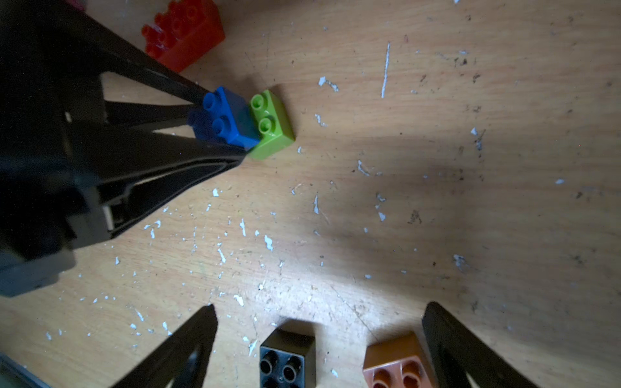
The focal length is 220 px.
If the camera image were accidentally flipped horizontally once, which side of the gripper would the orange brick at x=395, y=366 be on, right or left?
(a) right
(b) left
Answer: b
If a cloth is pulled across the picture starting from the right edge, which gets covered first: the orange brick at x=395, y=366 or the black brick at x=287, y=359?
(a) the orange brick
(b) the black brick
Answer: a
